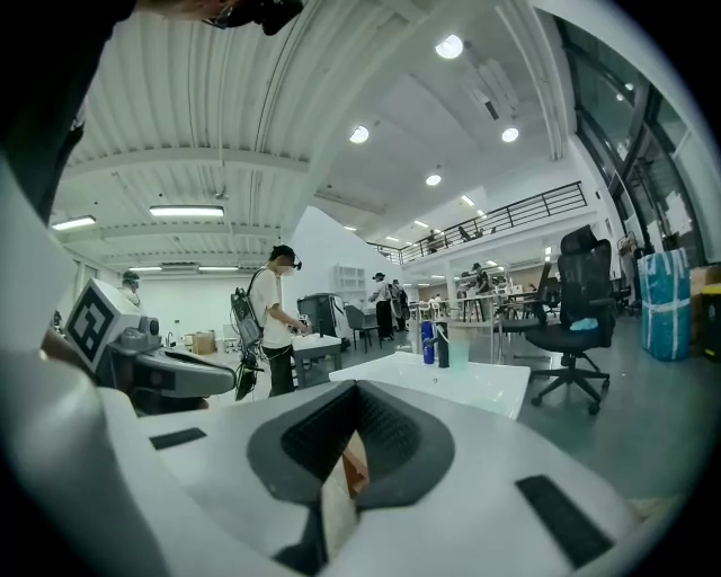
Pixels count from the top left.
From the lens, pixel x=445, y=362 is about 1.9 ft away.
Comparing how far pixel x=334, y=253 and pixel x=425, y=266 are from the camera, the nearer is pixel x=334, y=253.
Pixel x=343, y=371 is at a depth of 2.2 ft.
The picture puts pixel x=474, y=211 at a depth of 17.1 ft.
